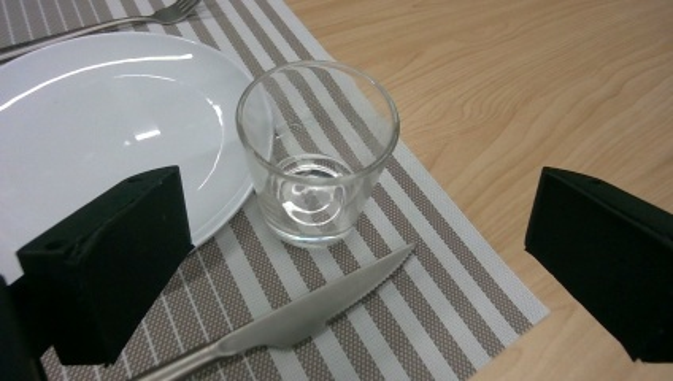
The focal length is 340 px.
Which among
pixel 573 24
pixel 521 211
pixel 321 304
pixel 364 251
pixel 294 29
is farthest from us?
pixel 573 24

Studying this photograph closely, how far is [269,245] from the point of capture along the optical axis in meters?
0.210

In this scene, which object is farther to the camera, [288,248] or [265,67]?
[265,67]

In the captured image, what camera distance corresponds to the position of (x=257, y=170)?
15.4 centimetres

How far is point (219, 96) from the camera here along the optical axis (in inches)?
10.20

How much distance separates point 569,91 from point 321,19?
24.3 cm

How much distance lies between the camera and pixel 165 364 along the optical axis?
0.168m

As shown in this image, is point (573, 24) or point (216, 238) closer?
point (216, 238)

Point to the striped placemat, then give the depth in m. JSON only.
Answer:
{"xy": [445, 238], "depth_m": 0.225}

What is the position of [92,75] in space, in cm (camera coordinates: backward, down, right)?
(-25.5, -8.6, -18.1)

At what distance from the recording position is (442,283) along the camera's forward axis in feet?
0.685

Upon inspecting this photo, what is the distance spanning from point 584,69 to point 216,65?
1.141 ft

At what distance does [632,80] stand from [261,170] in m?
0.389

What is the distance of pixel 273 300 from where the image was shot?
19.3cm

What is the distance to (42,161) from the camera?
0.218 meters

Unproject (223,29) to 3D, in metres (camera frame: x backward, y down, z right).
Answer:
(-0.308, -0.145, -0.101)

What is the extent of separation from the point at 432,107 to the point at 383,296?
0.166 metres

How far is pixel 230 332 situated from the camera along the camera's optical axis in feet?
0.584

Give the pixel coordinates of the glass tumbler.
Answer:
(318, 151)
